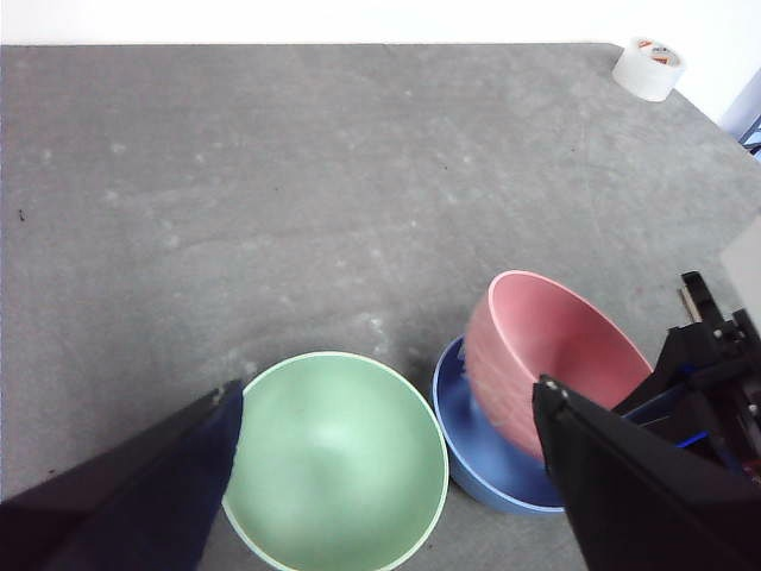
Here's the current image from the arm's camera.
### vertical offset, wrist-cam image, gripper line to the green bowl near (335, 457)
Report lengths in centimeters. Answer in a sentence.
Offset is 20.1 cm down.

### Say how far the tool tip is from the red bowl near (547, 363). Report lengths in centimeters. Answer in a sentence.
Distance is 34.0 cm.

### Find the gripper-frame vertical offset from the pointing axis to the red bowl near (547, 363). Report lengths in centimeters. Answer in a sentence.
You'd move 14.4 cm down.

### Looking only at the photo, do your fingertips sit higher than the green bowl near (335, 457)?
Yes.

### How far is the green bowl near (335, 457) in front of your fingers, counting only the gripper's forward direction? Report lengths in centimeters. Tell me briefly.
23.4 cm from the fingertips.

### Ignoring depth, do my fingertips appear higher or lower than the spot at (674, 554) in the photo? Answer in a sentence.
In the photo, the fingertips appear higher than the spot at (674, 554).

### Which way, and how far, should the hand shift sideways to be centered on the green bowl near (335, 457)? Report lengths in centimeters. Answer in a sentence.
I'd say 4.2 cm to the left.

